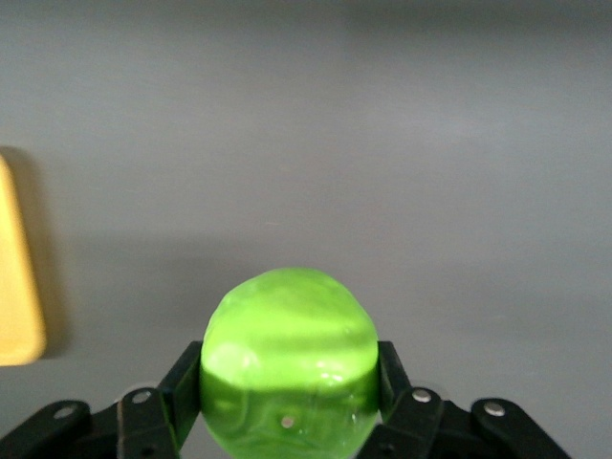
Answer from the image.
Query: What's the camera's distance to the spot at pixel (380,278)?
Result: 17.0 inches
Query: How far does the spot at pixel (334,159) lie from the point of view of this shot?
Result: 16.0 inches
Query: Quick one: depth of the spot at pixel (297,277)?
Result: 6.1 inches
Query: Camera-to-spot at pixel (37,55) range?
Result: 15.5 inches
